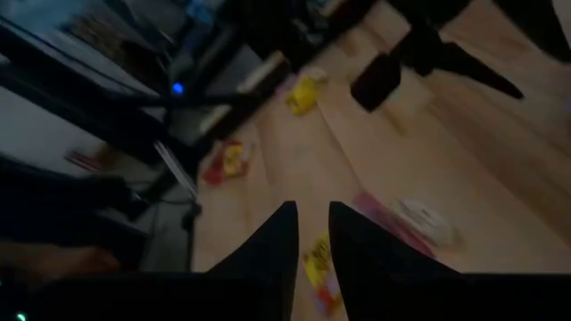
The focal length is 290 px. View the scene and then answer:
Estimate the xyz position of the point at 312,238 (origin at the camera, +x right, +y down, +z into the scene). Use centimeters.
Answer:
(3.1, 9.5, 36.7)

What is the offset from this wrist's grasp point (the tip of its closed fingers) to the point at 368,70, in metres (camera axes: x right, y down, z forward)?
(0.051, -0.090, 0.115)

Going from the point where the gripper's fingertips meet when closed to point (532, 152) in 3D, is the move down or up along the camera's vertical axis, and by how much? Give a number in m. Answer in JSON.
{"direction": "up", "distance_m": 0.028}

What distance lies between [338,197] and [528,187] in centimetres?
19.2

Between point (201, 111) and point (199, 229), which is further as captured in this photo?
point (201, 111)

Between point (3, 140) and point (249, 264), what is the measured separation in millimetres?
3888

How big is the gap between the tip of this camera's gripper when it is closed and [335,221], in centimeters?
1.9

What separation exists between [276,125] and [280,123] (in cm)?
1.3

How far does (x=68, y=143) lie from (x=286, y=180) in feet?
11.39

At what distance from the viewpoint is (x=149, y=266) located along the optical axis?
2393 millimetres

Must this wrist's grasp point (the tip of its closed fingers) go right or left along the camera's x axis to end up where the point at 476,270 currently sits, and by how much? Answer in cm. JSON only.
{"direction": "right", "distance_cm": 14.5}

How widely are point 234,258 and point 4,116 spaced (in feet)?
12.63

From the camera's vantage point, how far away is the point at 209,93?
63.4 cm

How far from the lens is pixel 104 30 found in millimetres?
3756

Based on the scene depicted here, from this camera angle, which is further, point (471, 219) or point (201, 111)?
point (201, 111)

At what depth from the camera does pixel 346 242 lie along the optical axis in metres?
0.08

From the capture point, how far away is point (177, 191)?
0.74 metres

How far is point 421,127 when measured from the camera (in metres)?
0.35

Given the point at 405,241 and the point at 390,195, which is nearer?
the point at 405,241

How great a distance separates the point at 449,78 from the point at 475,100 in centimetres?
5.2

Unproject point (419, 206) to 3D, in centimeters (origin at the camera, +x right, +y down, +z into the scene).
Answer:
(13.2, 4.3, 29.0)

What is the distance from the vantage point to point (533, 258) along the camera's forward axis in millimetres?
218

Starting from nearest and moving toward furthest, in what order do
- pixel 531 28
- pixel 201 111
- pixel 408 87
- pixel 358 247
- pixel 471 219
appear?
pixel 358 247
pixel 531 28
pixel 471 219
pixel 408 87
pixel 201 111

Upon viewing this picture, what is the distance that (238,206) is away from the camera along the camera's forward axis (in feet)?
1.69

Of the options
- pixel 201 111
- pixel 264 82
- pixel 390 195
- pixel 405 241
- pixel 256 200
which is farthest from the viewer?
pixel 201 111

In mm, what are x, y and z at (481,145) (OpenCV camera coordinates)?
(193, -17, 287)

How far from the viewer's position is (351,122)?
1.418 ft
